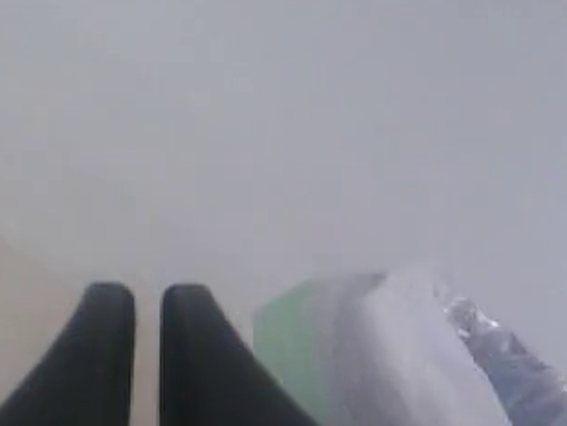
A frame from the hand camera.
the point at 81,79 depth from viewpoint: 64.5cm
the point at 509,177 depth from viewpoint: 73.2cm
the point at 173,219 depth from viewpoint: 71.4cm
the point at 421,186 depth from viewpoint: 72.9cm
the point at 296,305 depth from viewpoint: 44.0cm
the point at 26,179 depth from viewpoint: 68.0cm
